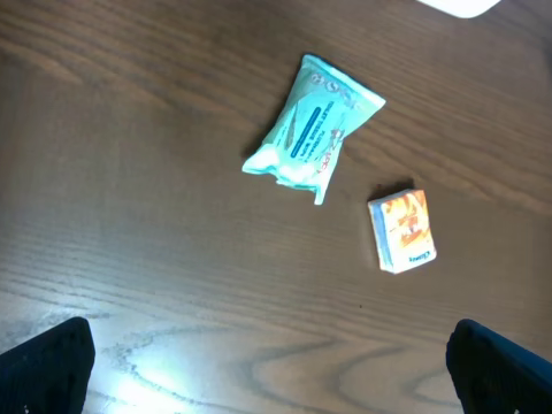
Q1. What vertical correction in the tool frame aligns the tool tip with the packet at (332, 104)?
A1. Up: 1.0 centimetres

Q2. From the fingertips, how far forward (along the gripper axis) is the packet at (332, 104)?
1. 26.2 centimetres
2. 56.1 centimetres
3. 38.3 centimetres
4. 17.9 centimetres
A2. 1. 26.2 centimetres

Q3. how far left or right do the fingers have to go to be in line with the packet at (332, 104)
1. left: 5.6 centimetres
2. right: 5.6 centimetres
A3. 2. right: 5.6 centimetres

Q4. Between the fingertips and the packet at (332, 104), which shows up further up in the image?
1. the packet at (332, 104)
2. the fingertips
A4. 1. the packet at (332, 104)

